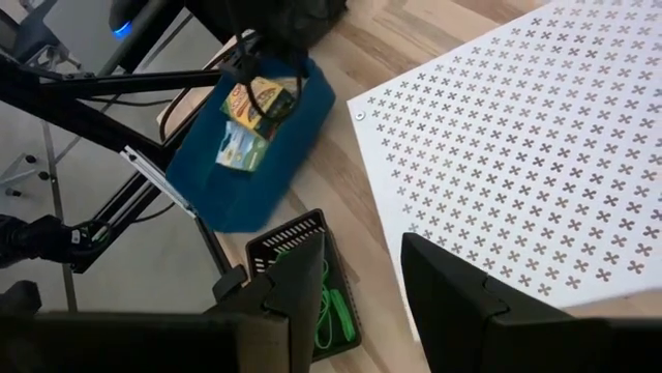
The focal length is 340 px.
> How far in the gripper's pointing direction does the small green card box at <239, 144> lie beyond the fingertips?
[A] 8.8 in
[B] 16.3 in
B
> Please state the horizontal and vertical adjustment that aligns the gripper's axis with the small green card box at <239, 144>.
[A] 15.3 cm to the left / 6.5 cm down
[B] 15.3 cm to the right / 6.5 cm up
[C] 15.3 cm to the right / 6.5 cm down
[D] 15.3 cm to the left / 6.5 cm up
A
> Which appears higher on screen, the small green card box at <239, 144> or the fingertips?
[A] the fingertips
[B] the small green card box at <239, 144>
B
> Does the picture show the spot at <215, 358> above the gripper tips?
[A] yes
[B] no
B
